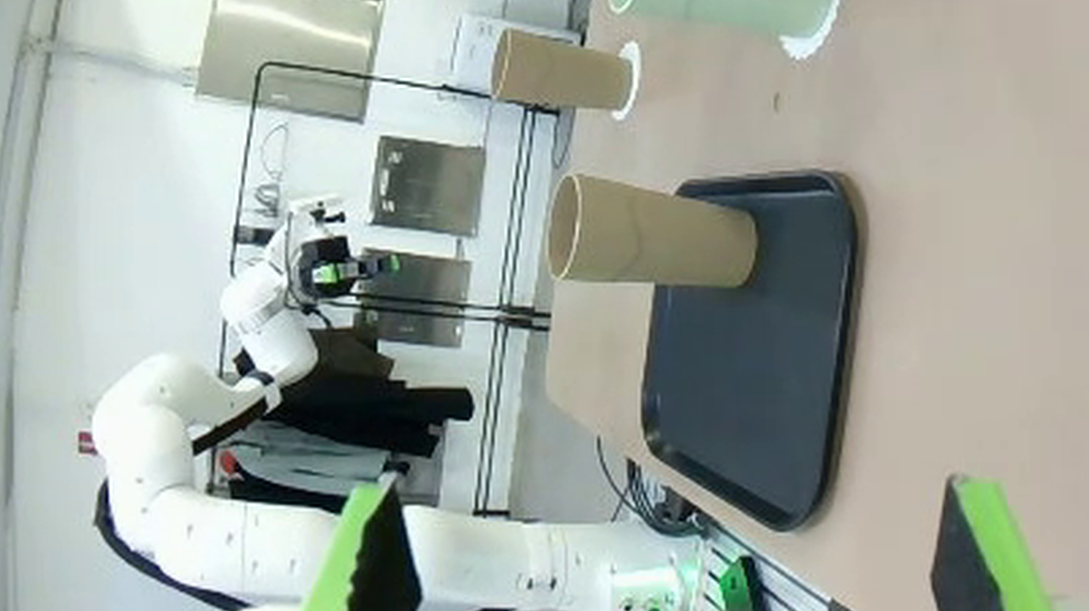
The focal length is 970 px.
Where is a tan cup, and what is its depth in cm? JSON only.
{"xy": [612, 229], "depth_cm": 74.1}
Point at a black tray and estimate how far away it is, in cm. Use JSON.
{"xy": [745, 365], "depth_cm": 78.8}
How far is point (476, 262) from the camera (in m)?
4.67
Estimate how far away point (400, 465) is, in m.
4.47
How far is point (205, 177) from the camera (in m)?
4.27
